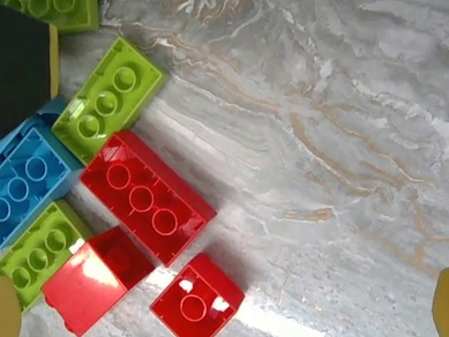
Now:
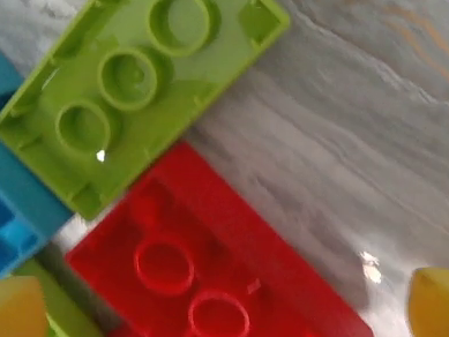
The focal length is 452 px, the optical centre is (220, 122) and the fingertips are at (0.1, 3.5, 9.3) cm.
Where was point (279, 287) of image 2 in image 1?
[167, 184]
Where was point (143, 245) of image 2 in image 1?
[110, 167]
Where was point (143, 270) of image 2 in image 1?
[109, 179]
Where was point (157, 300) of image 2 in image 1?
[115, 192]
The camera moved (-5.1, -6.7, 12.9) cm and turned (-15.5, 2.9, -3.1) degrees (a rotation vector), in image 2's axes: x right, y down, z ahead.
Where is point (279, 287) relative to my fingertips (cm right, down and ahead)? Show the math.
In image 1: (167, 184)
Lens distortion: small
Without the rotation = (167, 184) rotated by (15.5, -2.9, 3.1) degrees = (144, 57)
Disparity in y = 57 - 287 = -230 px
Pixels from centre = 57 - 122 = -65 px
Depth = (focal length × move down - pixels from centre × move ahead) / disparity = (452 × (-6.7) - (-65) × 12.9) / (-230) = (-3028.4 - (-838.5)) / (-230) = -2189.9 / (-230) = 9.5 cm
Right of the camera = (x - centre x) × depth / focal length = (279 - 220) × 9.5 / 452 = 1.2 cm
Down from the camera = (y - centre y) × depth / focal length = (287 - 122) × 9.5 / 452 = 3.5 cm
From the fingertips = (right, down, depth) - fingertips = (1.2, 3.5, 9.5) - (0.1, 3.5, 9.3) = (1.1, 0.0, 0.2) cm
Between the fingers? yes
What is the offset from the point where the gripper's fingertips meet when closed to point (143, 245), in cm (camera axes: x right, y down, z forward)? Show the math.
In image 1: (110, 167)
Lens distortion: small
Without the rotation = (110, 167) rotated by (15.5, -2.9, 3.1) degrees = (85, 37)
Disparity in y = 37 - 245 = -208 px
Pixels from centre = 37 - 122 = -85 px
Depth = (focal length × move down - pixels from centre × move ahead) / disparity = (452 × (-6.7) - (-85) × 12.9) / (-208) = (-3028.4 - (-1096.5)) / (-208) = -1931.9 / (-208) = 9.3 cm
Right of the camera = (x - centre x) × depth / focal length = (143 - 220) × 9.3 / 452 = -1.6 cm
Down from the camera = (y - centre y) × depth / focal length = (245 - 122) × 9.3 / 452 = 2.5 cm
From the fingertips = (right, down, depth) - fingertips = (-1.6, 2.5, 9.3) - (0.1, 3.5, 9.3) = (-1.7, -1.0, 0.0) cm
Between the fingers? yes
